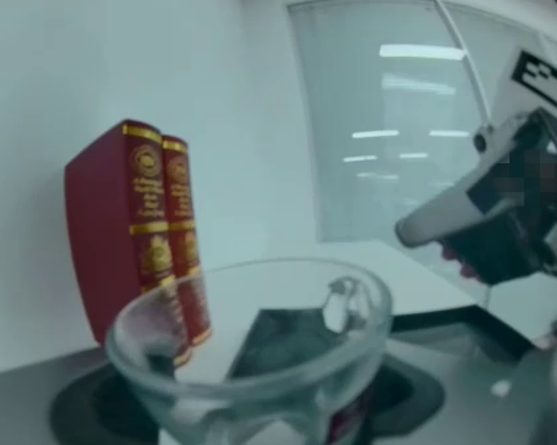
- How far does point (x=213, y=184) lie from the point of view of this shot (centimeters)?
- about 57.8 centimeters
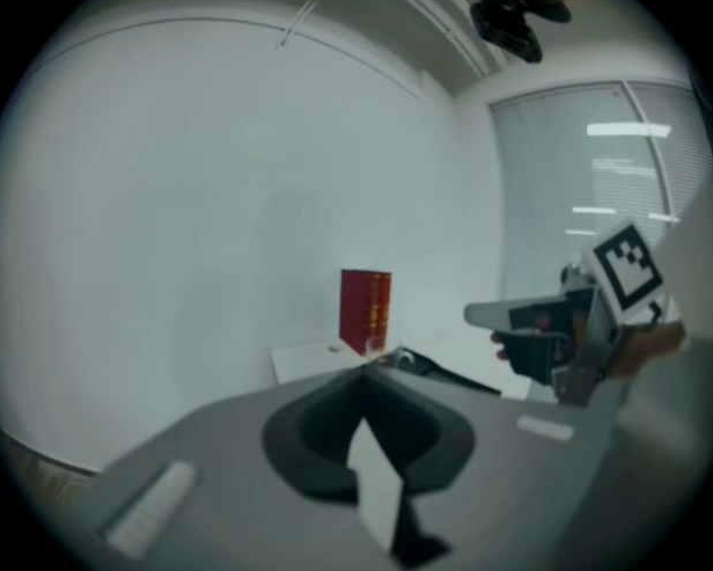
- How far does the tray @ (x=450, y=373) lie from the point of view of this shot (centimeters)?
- about 39.1 centimeters
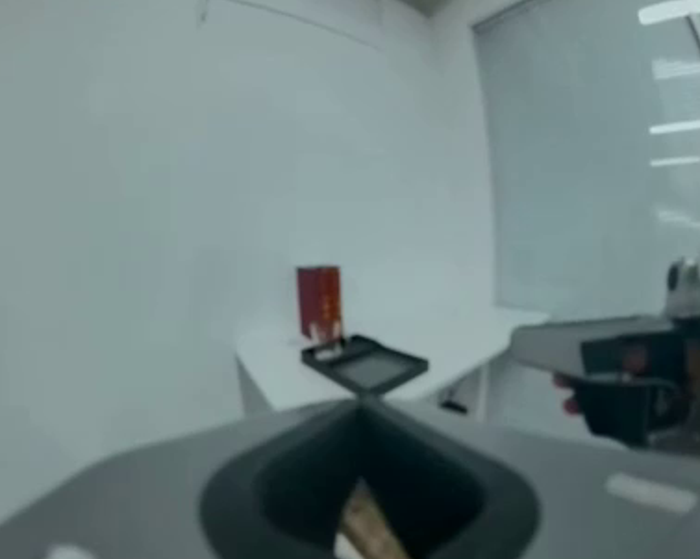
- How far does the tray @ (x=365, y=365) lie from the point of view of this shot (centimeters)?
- about 75.5 centimeters
